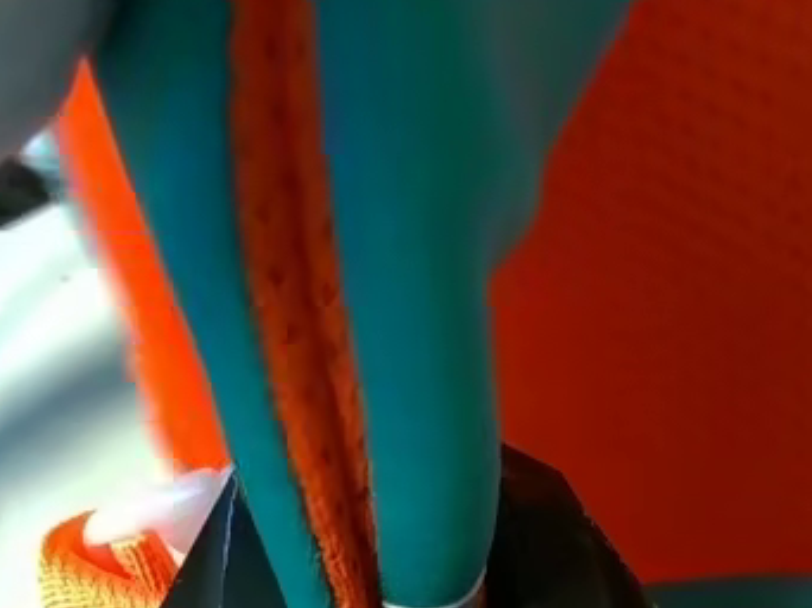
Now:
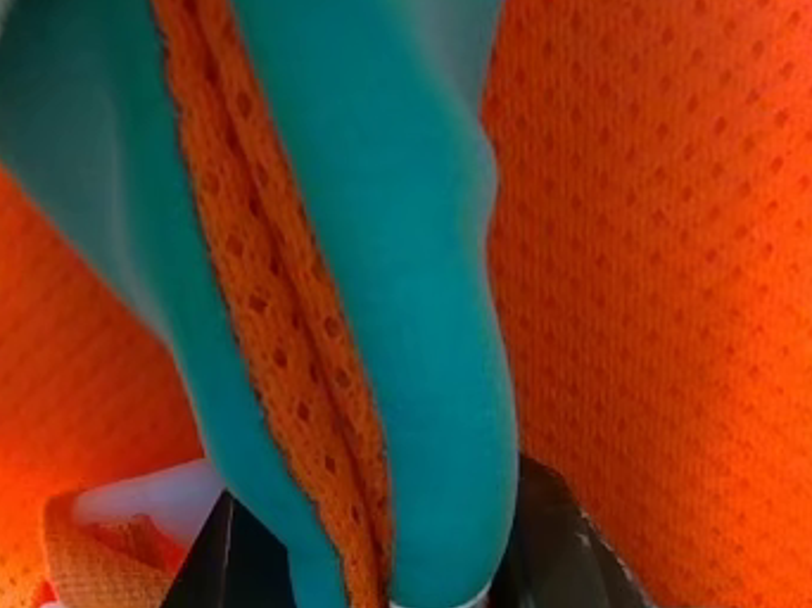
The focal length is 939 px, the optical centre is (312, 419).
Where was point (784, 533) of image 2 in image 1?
out of view
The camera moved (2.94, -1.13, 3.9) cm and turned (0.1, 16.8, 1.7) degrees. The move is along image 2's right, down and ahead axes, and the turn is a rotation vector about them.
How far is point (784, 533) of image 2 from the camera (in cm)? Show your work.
Match in image 1: out of view, so can't triangulate
Depth ≈ 12.3 cm
